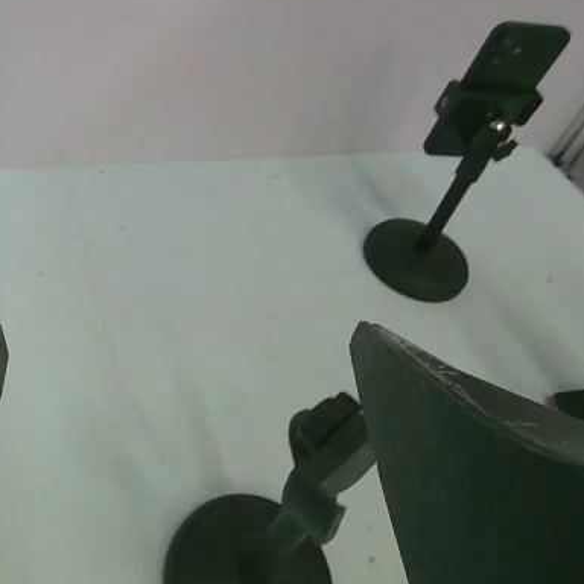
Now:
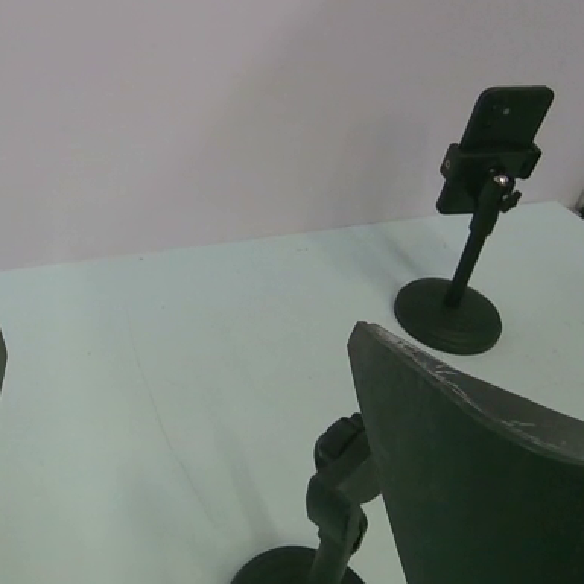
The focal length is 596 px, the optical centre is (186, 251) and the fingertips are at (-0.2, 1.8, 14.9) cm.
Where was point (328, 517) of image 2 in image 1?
[305, 512]
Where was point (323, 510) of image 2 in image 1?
[301, 506]
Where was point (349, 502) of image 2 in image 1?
[330, 499]
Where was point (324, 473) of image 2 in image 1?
[307, 466]
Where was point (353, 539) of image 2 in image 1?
[331, 534]
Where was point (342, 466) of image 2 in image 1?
[328, 458]
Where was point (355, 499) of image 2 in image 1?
[335, 492]
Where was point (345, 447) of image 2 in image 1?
[331, 434]
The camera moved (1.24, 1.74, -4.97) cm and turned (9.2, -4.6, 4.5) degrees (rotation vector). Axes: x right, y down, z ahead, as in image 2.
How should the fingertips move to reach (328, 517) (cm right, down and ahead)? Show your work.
Match in image 1: (305, 512)
Lens distortion: small
Corrected for the turn = (305, 512) rotated by (-9.2, 4.6, -4.5) degrees = (396, 630)
Shift in y = 630 − 517 = 113 px
Pixels from centre = 630 − 251 = 379 px
Depth = (focal length × move down − pixels from centre × move ahead) / shift = (596 × 1.74 − 379 × (-4.97)) / 113 = (1037.04 − (-1883.63)) / 113 = 2920.67 / 113 = 25.8 cm
Right of the camera = (x − centre x) × depth / focal length = (328 − 186) × 25.8 / 596 = 6.1 cm
Down from the camera = (y − centre y) × depth / focal length = (517 − 251) × 25.8 / 596 = 11.5 cm
From the fingertips = (right, down, depth) − fingertips = (6.1, 11.5, 25.8) − (-0.2, 1.8, 14.9) = (6.3, 9.7, 10.9) cm
Between the fingers? no
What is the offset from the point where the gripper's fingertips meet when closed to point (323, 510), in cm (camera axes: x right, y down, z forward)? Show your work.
Match in image 1: (301, 506)
Lens distortion: small
Corrected for the turn = (301, 506) rotated by (-9.2, 4.6, -4.5) degrees = (390, 623)
Shift in y = 623 − 510 = 113 px
Pixels from centre = 623 − 251 = 372 px
Depth = (focal length × move down − pixels from centre × move ahead) / shift = (596 × 1.74 − 372 × (-4.97)) / 113 = (1037.04 − (-1848.84)) / 113 = 2885.88 / 113 = 25.5 cm
Right of the camera = (x − centre x) × depth / focal length = (323 − 186) × 25.5 / 596 = 5.9 cm
Down from the camera = (y − centre y) × depth / focal length = (510 − 251) × 25.5 / 596 = 11.1 cm
From the fingertips = (right, down, depth) − fingertips = (5.9, 11.1, 25.5) − (-0.2, 1.8, 14.9) = (6.1, 9.3, 10.6) cm
Between the fingers? no
